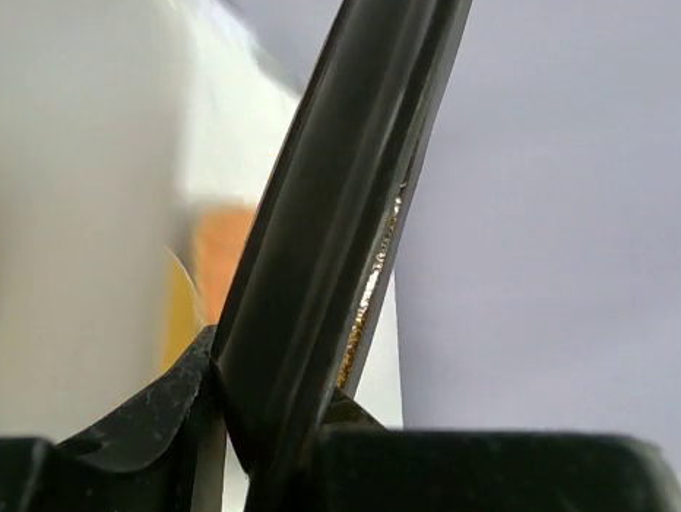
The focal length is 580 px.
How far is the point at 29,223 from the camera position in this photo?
1.043 ft

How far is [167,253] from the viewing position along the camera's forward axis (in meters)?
0.424

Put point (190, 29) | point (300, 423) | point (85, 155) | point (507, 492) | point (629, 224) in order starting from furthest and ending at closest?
point (629, 224) → point (190, 29) → point (85, 155) → point (300, 423) → point (507, 492)

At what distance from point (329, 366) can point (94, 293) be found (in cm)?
31.5

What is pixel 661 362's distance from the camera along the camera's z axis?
767mm

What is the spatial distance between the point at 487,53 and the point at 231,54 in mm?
326

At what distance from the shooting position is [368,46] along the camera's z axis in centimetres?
9.4

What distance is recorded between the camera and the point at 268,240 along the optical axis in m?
0.096

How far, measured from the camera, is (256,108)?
568mm

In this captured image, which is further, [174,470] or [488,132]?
[488,132]

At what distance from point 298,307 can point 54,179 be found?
31.0 cm

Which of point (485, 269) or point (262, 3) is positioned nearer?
point (262, 3)

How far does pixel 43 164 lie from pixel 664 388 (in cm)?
76.2

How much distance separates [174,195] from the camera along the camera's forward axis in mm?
440

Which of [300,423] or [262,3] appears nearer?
[300,423]

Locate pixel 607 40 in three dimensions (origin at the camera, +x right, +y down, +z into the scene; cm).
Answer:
(30.2, -24.5, 69.5)

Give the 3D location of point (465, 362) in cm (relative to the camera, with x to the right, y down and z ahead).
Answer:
(18.3, 15.8, 86.9)

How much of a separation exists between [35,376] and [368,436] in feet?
1.085

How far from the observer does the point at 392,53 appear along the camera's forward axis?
9.0 centimetres

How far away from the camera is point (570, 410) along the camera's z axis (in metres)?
0.803

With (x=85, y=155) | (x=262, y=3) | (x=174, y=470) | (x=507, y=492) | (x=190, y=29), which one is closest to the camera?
(x=507, y=492)

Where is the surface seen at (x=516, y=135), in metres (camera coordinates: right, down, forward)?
(0.257, -0.177, 0.883)

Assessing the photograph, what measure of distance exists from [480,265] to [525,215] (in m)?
0.095
